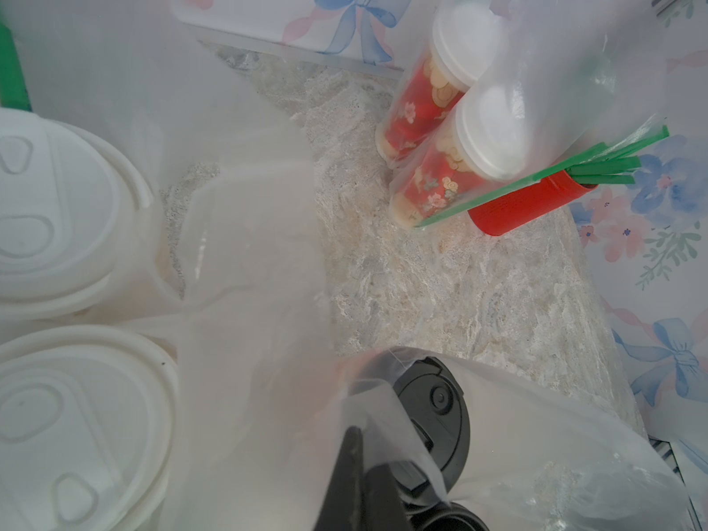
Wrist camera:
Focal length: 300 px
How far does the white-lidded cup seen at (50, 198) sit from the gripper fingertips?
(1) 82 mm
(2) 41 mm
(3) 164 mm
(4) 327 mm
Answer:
3
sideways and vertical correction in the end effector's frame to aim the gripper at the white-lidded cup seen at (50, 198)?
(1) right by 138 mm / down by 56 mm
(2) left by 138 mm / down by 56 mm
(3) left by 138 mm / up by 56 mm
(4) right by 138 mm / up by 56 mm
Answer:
3
